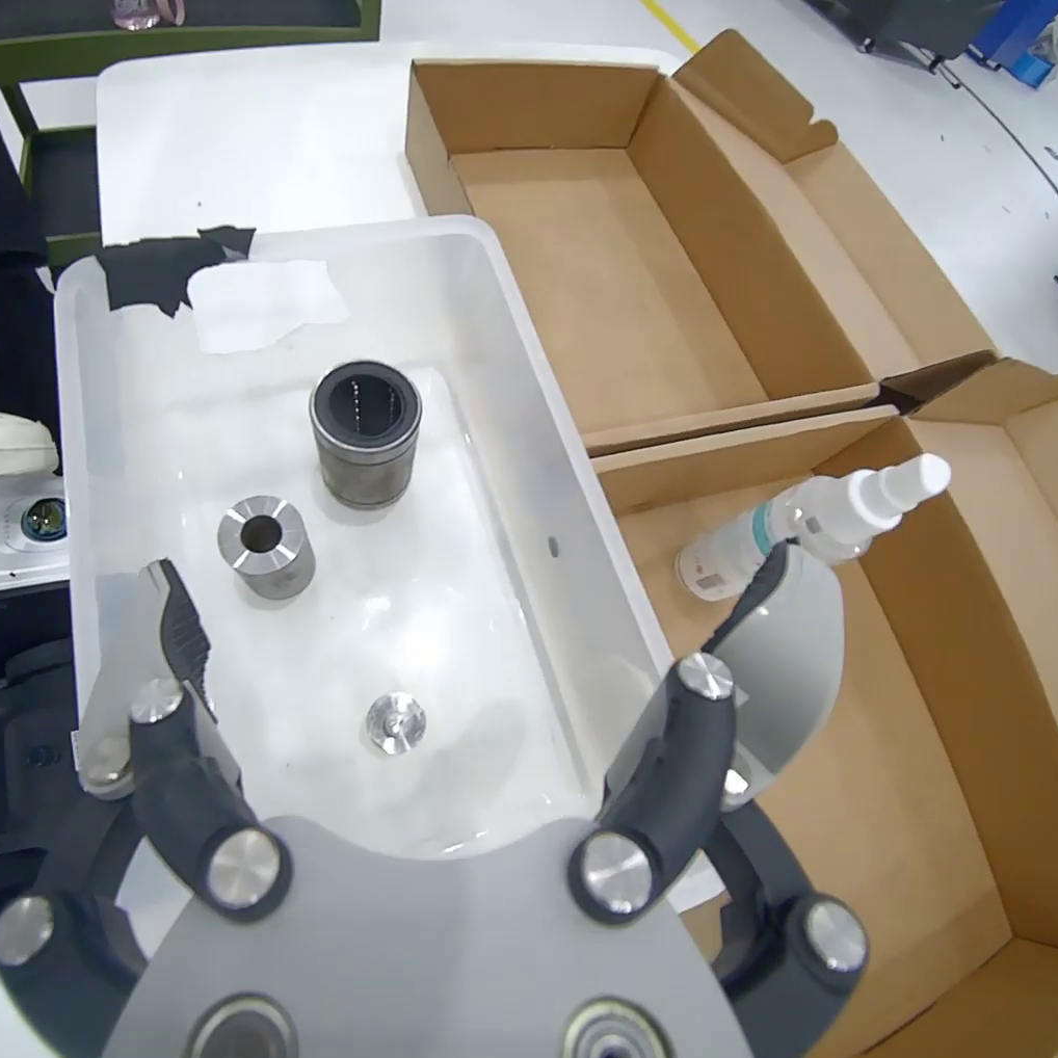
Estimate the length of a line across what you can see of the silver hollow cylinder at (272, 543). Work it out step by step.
Physical size: about 3.6 cm
Opposite edges: (239, 574), (301, 517)
Apparent size = sqrt((301 - 239)^2 + (574 - 517)^2) = 84 px
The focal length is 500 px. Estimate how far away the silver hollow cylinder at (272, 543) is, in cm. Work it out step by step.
Depth = focal length * physical size / apparent size = 500 * 3.6 / 84 = 21.4 cm
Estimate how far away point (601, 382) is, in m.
0.335
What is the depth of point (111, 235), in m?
0.332
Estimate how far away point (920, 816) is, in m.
0.259
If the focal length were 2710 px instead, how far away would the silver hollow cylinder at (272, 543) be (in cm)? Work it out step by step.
Depth = focal length * physical size / apparent size = 2710 * 3.6 / 84 = 116.1 cm
